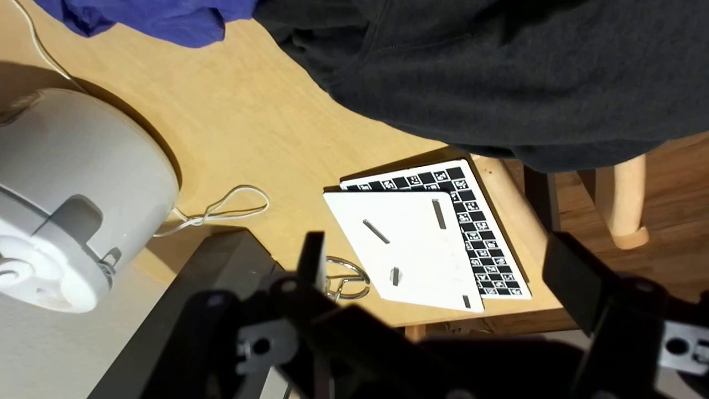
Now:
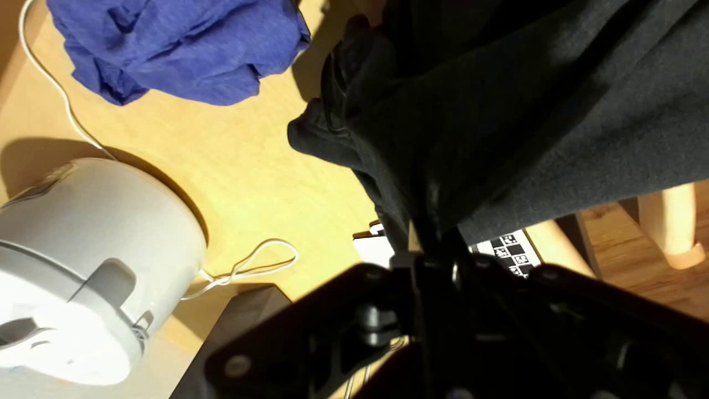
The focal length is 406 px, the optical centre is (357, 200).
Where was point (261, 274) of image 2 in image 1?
[233, 218]
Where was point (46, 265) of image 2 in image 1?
[9, 197]
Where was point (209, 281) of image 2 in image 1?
[183, 220]
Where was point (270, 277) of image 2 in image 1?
[242, 221]
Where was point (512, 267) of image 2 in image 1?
[473, 231]
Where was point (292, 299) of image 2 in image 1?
[265, 244]
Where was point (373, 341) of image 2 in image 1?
moved
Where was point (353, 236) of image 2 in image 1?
[324, 189]
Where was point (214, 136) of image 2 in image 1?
[185, 77]
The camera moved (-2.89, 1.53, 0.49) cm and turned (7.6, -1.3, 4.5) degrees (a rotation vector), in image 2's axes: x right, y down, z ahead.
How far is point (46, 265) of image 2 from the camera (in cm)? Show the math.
In image 1: (9, 197)
Lens distortion: small
Corrected for the turn = (9, 197) rotated by (-7.6, 1.3, -4.5) degrees = (24, 278)
Disparity in x = 24 - 46 = -22 px
Pixels from centre = 24 - 357 = -333 px
Depth = (focal length × move right - pixels from centre × move ahead) / disparity = (406 × (-2.89) - (-333) × 0.49) / (-22) = (-1173.34 - (-163.17)) / (-22) = -1010.17 / (-22) = 45.9 cm
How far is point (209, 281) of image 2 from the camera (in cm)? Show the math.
In image 1: (183, 220)
Lens distortion: small
Corrected for the turn = (183, 220) rotated by (-7.6, 1.3, -4.5) degrees = (195, 288)
Disparity in x = 195 - 209 = -14 px
Pixels from centre = 195 - 357 = -162 px
Depth = (focal length × move right - pixels from centre × move ahead) / disparity = (406 × (-2.89) - (-162) × 0.49) / (-14) = (-1173.34 - (-79.38)) / (-14) = -1093.96 / (-14) = 78.1 cm
